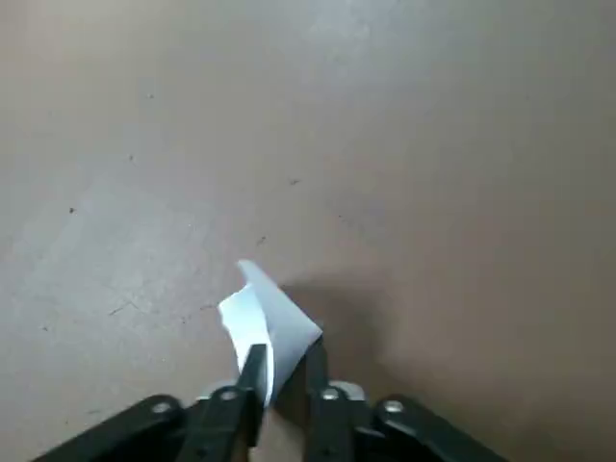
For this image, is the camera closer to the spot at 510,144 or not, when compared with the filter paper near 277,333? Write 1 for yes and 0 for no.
0
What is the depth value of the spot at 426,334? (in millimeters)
The depth is 161 mm.
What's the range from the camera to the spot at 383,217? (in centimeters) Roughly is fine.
Looks like 18 cm.
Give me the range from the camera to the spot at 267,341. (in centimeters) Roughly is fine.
Roughly 14 cm.
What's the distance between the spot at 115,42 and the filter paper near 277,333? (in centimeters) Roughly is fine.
Roughly 27 cm in a straight line.
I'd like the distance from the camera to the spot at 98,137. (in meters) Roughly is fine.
I'd say 0.26 m.
